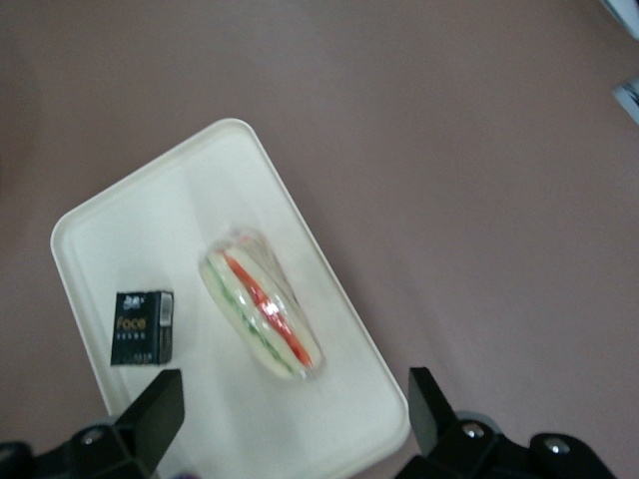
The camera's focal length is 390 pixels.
Relative to the photo, should the tray at pixel (141, 235) be pushed down or up so it arrives at the black packet at pixel (143, 323)? Answer: Down
Hey, can you tell me if the black packet at pixel (143, 323) is narrower than 5.2 inches? Yes or no? Answer: Yes
